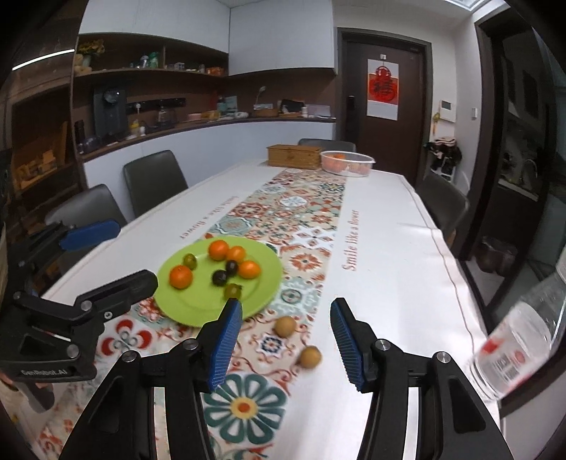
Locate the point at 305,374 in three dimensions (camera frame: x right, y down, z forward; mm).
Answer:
(22, 152, 220)

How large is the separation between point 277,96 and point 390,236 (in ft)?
6.78

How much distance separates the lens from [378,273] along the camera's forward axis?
0.37 metres

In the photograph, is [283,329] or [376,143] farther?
[376,143]

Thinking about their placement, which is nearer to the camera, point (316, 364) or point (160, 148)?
point (316, 364)

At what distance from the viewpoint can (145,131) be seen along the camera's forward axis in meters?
1.21

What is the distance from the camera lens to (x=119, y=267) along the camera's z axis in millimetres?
377

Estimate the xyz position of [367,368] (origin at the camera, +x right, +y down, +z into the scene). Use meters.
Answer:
(0.030, 0.047, 0.069)

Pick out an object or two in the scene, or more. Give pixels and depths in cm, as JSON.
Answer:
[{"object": "round green plate", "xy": [198, 311], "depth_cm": 28.2}]

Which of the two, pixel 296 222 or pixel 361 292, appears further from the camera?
pixel 296 222

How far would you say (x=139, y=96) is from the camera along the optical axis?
3.587 ft

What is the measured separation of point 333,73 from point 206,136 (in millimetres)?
1297

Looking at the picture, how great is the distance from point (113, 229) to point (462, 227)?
217.8 cm

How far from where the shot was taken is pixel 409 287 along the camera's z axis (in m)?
0.34

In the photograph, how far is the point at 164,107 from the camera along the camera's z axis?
1.35 metres

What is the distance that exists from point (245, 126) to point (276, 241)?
6.046ft

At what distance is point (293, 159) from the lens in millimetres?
995

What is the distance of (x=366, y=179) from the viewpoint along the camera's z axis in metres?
0.88
